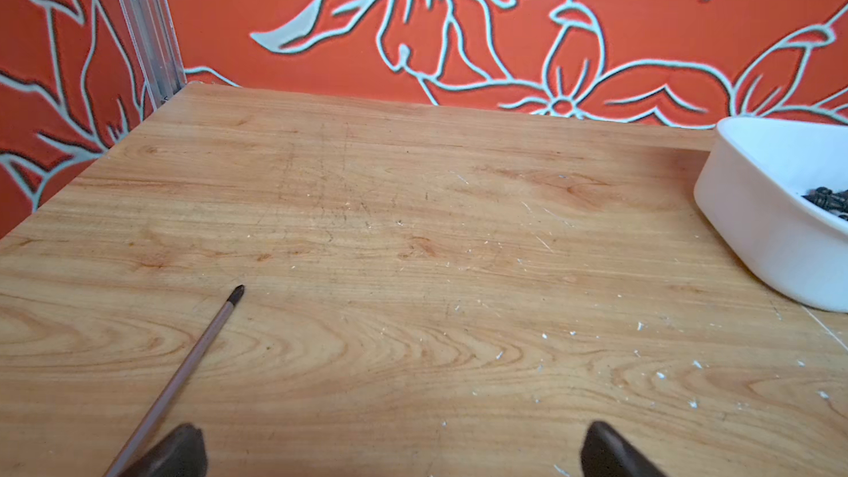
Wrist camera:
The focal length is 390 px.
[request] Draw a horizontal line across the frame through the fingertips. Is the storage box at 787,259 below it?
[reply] No.
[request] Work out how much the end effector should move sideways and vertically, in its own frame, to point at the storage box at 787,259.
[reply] 260 mm to the right and 46 mm down.
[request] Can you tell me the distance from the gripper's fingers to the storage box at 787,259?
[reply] 304 mm.
